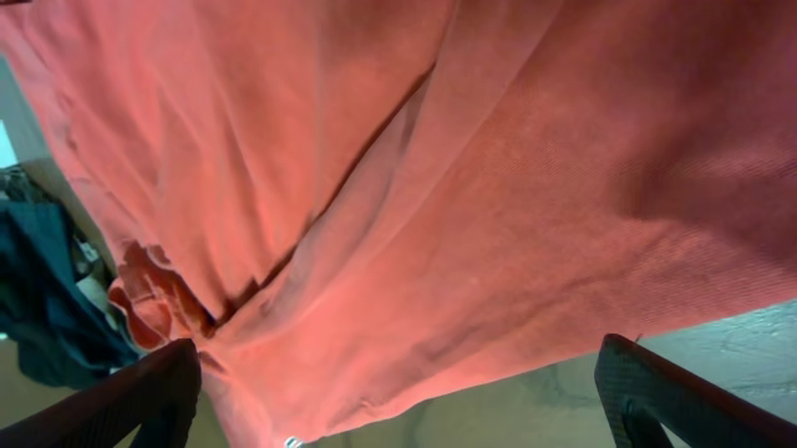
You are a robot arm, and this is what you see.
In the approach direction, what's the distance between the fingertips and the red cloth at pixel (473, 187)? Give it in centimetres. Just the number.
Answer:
6.3
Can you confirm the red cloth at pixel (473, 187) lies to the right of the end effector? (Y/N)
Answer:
Y
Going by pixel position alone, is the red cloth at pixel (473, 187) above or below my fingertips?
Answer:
above
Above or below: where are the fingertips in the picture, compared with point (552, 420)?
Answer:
above
